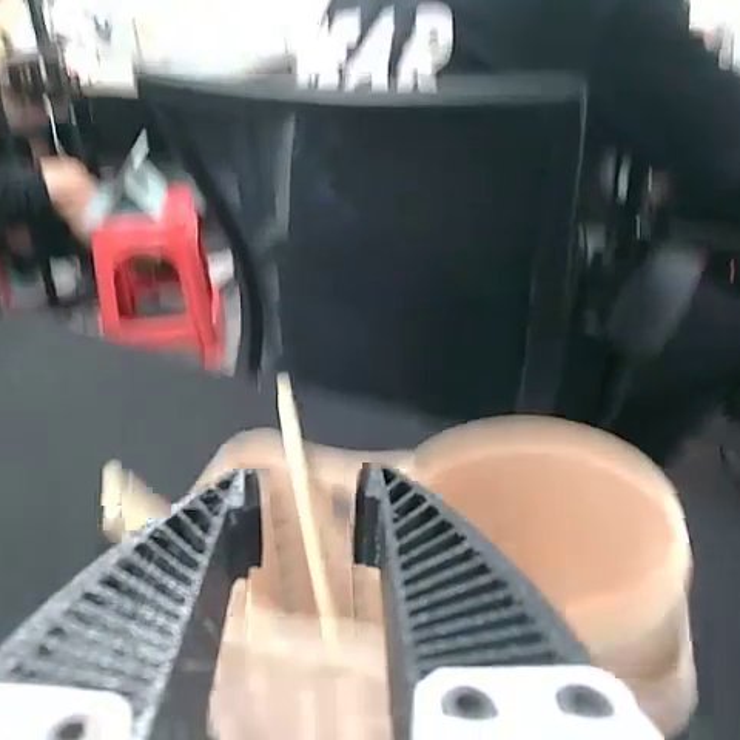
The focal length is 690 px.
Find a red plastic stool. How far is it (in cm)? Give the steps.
Location: (167, 239)
Opposite edges: (97, 287), (209, 274)
Size in pixels = √((209 - 97)² + (287 - 274)²) = 113 px
Physical size ≈ 27.3 cm
Distance = focal length × physical size / size in pixels = 690 × 27.3 / 113 = 166.7 cm
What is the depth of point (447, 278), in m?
0.60
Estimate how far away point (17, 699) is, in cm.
7.3
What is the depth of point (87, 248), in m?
1.87
